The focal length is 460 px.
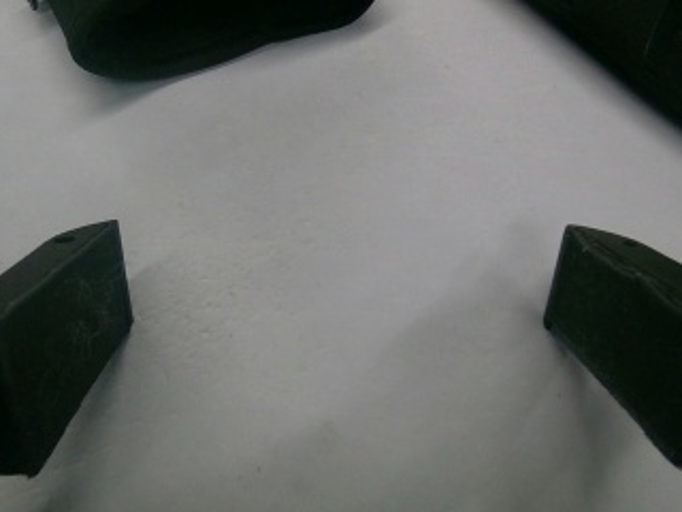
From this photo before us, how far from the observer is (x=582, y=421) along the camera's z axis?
96mm

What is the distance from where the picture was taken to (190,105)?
0.121m

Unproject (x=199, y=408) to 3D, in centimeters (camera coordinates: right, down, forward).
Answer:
(-2.8, 3.0, 9.0)

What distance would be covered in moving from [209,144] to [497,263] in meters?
0.076

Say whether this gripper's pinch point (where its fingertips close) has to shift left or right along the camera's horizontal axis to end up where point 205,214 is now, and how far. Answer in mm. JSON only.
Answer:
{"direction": "left", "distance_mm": 34}

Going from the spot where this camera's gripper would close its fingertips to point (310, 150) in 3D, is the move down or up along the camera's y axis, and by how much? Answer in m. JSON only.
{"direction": "up", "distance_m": 0.029}

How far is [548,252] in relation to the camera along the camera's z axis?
11.2cm

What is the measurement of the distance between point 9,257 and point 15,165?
0.084 feet

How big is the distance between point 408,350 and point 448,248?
27 millimetres

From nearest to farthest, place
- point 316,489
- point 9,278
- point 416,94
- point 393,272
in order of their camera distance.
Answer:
point 9,278, point 316,489, point 393,272, point 416,94

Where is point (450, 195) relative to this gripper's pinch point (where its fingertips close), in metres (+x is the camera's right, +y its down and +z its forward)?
(0.025, -0.017, 0.004)

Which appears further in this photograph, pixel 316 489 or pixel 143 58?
pixel 143 58

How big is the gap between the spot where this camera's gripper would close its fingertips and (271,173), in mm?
30

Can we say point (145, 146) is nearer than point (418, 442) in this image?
No

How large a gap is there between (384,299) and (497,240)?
0.032 m

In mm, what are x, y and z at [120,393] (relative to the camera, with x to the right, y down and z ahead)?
(-44, 28, 90)

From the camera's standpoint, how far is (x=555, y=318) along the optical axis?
0.311 feet

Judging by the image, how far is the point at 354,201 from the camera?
11.3cm

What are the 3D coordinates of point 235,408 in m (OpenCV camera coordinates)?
(-0.021, 0.030, 0.091)

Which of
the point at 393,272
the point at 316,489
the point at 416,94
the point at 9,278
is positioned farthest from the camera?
the point at 416,94

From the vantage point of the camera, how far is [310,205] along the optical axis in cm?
11.1

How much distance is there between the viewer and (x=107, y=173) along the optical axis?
0.110 m

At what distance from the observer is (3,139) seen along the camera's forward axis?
0.112 metres

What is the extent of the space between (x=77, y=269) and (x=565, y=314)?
0.283 ft

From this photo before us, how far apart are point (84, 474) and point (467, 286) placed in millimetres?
87

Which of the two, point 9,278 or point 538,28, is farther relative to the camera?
point 538,28

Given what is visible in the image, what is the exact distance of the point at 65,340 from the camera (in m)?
0.068
